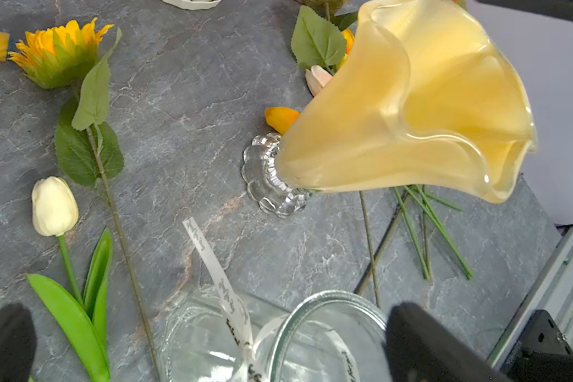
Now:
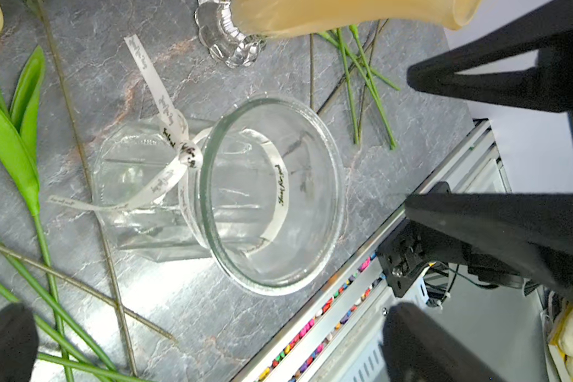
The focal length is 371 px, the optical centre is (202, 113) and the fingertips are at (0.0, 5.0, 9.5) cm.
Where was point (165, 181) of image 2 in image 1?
out of view
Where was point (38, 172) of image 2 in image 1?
[108, 358]
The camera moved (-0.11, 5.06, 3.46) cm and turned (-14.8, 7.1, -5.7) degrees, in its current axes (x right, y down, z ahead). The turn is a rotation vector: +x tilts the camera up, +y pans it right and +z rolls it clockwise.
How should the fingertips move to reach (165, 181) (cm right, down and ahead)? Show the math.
Same point in image 1: out of view, so can't triangulate
Depth ≈ 19.5 cm
Right of the camera ≈ -1.9 cm
Down from the camera ≈ 3.4 cm
Offset = (right, down, depth) - fingertips = (-1.9, 3.4, 19.5) - (0.0, 5.0, 9.5) = (-1.9, -1.6, 10.0) cm
Between the fingers? no
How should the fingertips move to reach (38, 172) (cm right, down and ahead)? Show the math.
Same point in image 1: (108, 358)
Lens distortion: small, but non-square pixels can throw off triangulation
Depth ≈ 27.8 cm
Right of the camera ≈ -12.3 cm
Down from the camera ≈ 4.2 cm
Offset = (right, down, depth) - fingertips = (-12.3, 4.2, 27.8) - (0.0, 5.0, 9.5) = (-12.3, -0.8, 18.3) cm
Between the fingers? no
